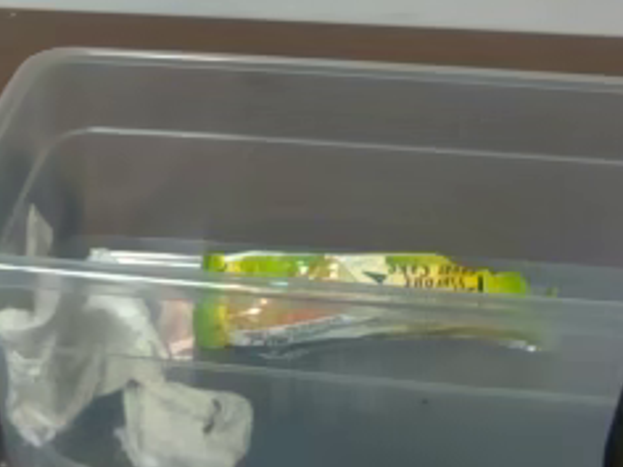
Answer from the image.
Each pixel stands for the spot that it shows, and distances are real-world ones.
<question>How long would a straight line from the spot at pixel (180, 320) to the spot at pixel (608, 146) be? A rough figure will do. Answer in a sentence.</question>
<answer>A string stretched from the spot at pixel (180, 320) to the spot at pixel (608, 146) would measure 8 in.</answer>
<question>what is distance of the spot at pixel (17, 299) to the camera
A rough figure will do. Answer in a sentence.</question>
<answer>The distance from the camera to the spot at pixel (17, 299) comes out to 9 in.</answer>
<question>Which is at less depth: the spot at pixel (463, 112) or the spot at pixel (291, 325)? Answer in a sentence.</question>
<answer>Of the spot at pixel (291, 325) and the spot at pixel (463, 112), the one nearer the lens is the spot at pixel (291, 325).</answer>
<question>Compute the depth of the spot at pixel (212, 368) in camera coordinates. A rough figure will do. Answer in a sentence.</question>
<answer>Seen from the camera, the spot at pixel (212, 368) lies at a depth of 9 in.</answer>
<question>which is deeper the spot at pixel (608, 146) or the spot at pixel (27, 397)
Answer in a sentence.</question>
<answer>From the camera's viewpoint, the farther of the spot at pixel (608, 146) and the spot at pixel (27, 397) is the spot at pixel (608, 146).</answer>
